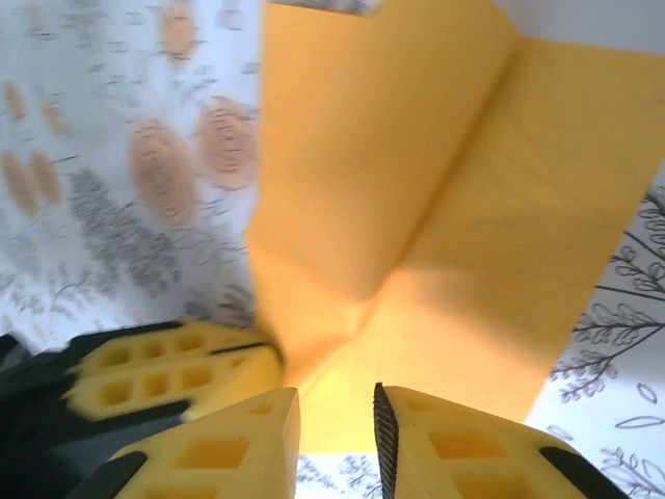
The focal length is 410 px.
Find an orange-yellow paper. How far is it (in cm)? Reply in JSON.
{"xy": [502, 243], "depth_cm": 9.3}
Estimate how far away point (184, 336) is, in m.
0.15
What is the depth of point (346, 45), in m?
0.10
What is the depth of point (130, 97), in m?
0.15
